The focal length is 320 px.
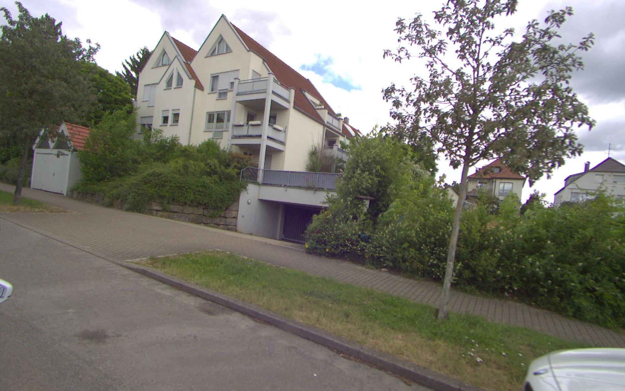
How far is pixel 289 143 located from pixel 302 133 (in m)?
1.77

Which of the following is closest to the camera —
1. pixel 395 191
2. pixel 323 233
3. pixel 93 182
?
pixel 323 233

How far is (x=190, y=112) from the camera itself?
2324cm

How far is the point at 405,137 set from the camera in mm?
4892

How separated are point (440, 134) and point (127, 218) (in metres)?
11.5

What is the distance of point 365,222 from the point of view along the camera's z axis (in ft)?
32.8

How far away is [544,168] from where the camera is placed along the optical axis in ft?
9.93

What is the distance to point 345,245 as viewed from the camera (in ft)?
28.3

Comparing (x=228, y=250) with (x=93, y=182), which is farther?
(x=93, y=182)

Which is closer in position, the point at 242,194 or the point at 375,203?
the point at 375,203

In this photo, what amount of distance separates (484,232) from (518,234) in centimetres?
70

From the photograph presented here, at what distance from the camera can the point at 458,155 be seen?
459 centimetres

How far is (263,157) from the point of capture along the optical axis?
63.6ft

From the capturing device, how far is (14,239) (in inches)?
268

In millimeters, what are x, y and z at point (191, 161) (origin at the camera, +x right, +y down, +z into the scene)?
(-5951, -1998, 15592)

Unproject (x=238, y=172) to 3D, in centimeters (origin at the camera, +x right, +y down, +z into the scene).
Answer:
(-430, -173, 1831)

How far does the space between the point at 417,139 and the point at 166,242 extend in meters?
6.81

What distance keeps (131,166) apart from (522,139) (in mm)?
18728

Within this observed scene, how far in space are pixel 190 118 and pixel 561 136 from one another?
935 inches

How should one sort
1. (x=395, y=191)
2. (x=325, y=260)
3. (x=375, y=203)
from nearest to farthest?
(x=325, y=260) < (x=395, y=191) < (x=375, y=203)

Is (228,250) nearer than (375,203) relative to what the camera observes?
Yes

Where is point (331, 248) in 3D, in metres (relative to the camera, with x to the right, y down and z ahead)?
(0.45, 1.12, 8.45)

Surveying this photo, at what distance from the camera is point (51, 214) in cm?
1099
